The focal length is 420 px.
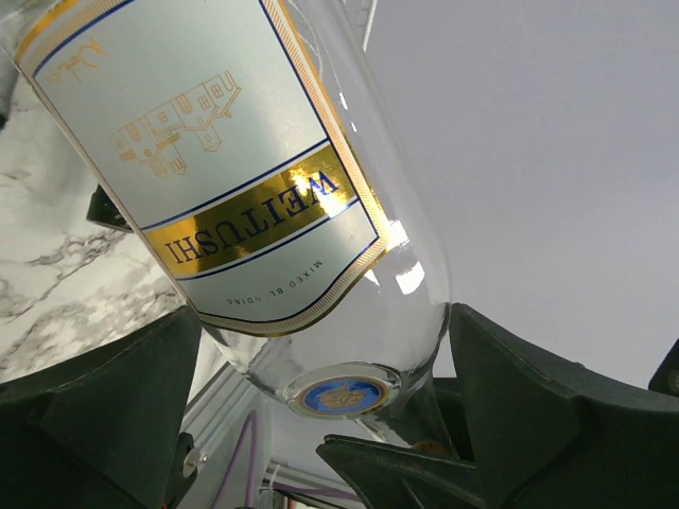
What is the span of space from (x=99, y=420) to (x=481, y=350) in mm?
92

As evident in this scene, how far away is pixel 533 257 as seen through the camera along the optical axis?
0.454 meters

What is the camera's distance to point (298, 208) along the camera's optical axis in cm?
10.1

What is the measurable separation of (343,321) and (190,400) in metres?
0.372

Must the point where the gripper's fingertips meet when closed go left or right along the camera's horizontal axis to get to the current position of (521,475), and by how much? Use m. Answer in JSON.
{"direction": "right", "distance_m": 0.044}

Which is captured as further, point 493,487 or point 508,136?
point 508,136

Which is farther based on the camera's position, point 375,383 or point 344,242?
point 375,383

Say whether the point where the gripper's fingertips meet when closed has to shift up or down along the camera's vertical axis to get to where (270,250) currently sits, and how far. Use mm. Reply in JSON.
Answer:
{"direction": "up", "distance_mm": 21}

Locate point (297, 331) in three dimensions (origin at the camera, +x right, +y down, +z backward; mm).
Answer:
(-13, 20, -115)

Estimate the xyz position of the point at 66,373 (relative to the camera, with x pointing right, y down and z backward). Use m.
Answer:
(-0.056, 0.023, -0.083)

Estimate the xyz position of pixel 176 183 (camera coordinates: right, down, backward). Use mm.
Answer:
(-39, -18, -98)

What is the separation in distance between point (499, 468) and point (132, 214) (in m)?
0.110

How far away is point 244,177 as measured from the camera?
0.097 m

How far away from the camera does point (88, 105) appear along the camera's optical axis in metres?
0.092

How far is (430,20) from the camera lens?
400 millimetres

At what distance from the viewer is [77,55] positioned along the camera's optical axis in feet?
0.287

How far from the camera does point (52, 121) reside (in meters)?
0.230

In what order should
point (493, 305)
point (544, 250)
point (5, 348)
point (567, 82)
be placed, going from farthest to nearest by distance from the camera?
1. point (493, 305)
2. point (544, 250)
3. point (567, 82)
4. point (5, 348)

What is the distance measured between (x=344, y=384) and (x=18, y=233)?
0.209 m

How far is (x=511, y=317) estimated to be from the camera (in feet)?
1.604

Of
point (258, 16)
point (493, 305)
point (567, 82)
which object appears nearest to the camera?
point (258, 16)

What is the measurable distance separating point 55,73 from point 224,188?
0.044 m

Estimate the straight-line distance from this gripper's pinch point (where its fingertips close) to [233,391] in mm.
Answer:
420

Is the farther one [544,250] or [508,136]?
[544,250]

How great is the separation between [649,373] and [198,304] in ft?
1.773

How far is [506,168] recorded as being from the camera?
0.429 meters

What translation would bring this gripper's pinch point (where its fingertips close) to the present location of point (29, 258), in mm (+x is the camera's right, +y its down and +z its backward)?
(-171, -20, -83)
